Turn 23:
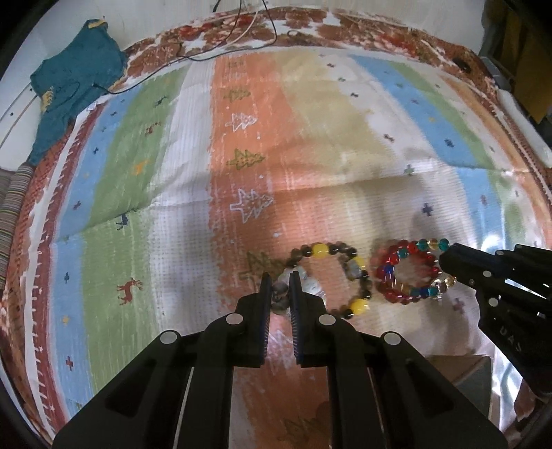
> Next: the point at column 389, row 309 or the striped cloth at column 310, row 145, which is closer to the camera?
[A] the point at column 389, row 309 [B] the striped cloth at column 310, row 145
[A]
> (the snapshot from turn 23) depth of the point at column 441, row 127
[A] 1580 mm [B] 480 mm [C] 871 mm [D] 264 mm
[D]
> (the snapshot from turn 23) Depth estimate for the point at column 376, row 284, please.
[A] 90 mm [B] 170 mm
[B]
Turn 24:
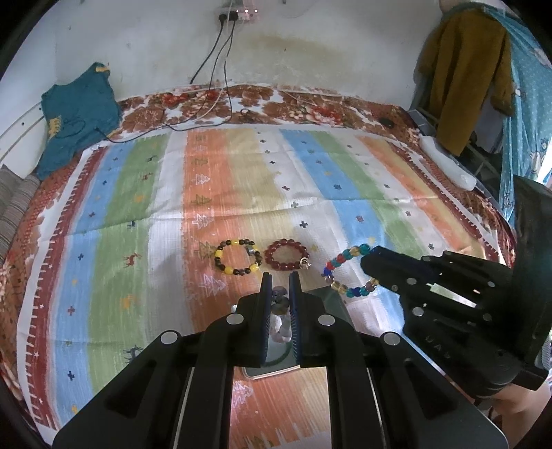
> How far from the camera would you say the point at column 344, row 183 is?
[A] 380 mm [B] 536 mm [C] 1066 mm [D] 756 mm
[B]
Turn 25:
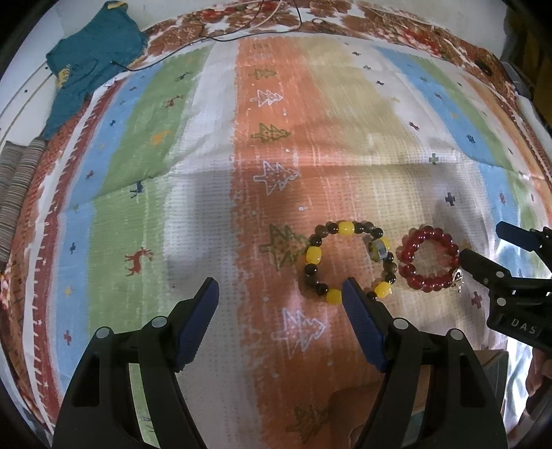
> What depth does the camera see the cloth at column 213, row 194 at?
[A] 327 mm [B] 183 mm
[B]
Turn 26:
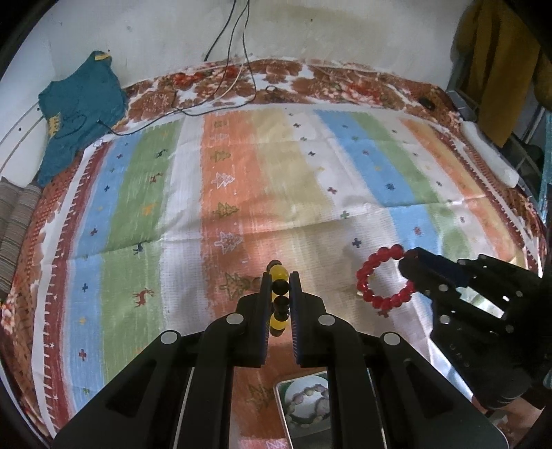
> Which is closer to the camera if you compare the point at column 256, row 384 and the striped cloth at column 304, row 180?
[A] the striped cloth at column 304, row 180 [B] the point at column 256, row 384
[B]
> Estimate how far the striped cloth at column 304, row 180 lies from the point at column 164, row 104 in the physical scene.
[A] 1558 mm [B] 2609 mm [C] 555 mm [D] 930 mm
[C]
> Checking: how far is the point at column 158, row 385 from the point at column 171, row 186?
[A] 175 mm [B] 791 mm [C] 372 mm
[C]
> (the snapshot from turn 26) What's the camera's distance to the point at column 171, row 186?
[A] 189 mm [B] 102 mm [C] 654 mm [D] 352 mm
[D]
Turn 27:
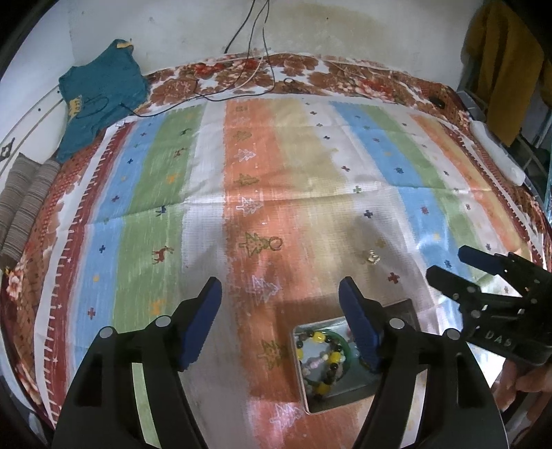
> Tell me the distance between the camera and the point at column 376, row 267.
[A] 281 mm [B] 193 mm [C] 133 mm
[A]
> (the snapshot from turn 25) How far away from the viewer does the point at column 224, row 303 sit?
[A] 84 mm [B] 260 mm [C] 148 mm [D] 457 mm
[C]
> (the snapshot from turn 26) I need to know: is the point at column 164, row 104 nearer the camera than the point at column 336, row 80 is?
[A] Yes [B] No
[A]
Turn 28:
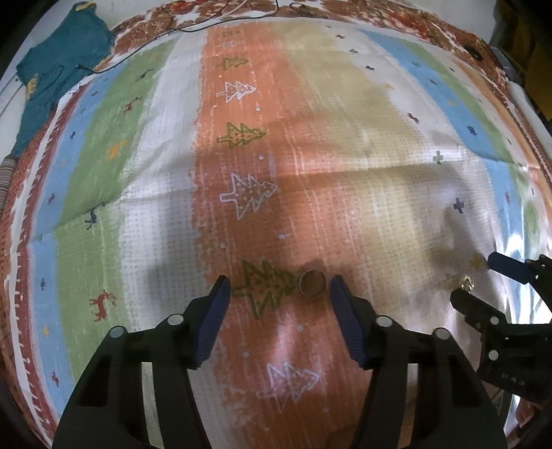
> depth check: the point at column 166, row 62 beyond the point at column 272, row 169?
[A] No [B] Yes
[B]
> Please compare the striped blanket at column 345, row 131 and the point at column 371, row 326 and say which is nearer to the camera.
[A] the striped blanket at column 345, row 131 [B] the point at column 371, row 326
[B]
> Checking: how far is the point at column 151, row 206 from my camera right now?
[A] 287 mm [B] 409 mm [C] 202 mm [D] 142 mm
[D]
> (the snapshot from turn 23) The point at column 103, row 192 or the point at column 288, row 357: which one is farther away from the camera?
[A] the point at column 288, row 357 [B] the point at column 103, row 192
[B]
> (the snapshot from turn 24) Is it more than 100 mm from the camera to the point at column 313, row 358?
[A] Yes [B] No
[B]
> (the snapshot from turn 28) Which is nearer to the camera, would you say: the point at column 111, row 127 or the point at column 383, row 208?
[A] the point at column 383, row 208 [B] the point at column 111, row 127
[A]
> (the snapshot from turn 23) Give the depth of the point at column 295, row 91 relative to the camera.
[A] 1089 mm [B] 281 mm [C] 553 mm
[B]
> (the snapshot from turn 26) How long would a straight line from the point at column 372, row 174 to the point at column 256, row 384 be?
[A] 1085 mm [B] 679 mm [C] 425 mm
[C]
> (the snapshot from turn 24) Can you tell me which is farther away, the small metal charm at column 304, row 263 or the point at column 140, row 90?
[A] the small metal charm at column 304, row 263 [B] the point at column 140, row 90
[B]
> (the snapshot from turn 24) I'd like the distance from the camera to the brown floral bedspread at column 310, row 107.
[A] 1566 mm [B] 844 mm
[B]
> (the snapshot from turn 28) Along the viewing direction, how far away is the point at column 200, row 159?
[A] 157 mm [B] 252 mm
[A]
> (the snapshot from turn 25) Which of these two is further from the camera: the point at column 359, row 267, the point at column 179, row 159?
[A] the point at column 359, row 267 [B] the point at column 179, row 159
[B]
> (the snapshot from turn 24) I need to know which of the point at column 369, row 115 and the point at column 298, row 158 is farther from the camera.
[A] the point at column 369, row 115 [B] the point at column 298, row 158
[A]
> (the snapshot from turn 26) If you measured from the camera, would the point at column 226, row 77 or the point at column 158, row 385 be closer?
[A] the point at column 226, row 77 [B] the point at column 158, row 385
[B]
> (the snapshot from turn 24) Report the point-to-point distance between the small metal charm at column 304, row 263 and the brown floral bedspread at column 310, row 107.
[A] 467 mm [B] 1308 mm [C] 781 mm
[C]
